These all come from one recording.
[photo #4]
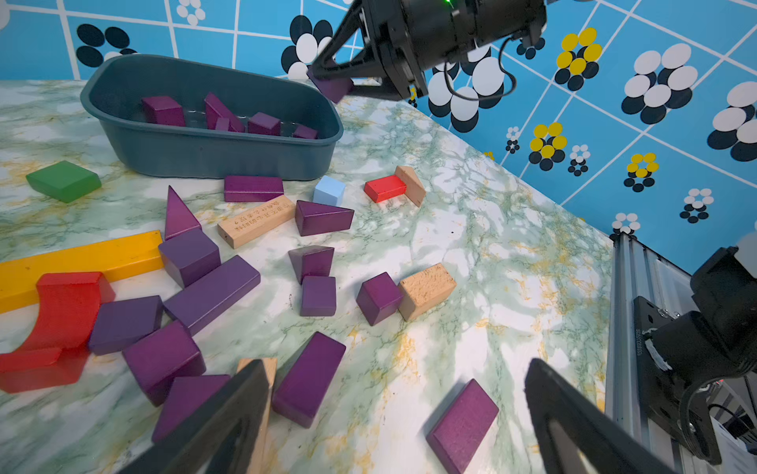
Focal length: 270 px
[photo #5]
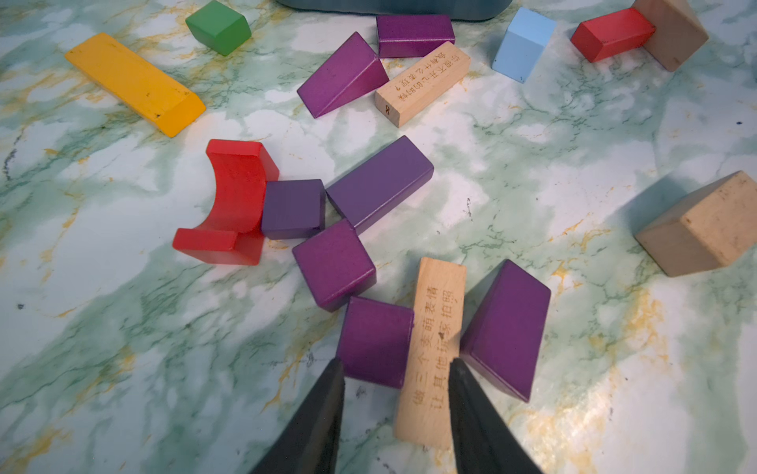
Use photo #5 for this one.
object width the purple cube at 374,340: 0.029 m.
